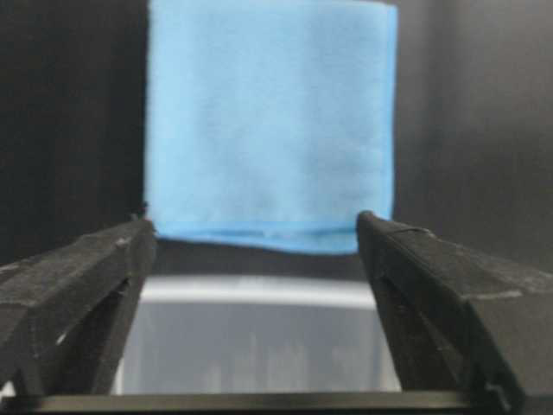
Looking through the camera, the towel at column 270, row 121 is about 32.6 cm away.
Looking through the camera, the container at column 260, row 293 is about 28.6 cm away.
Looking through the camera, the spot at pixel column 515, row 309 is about 8.3 cm away.
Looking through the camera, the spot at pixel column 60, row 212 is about 33.2 cm away.
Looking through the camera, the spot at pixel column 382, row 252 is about 13.1 cm away.
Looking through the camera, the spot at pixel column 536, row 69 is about 34.4 cm away.
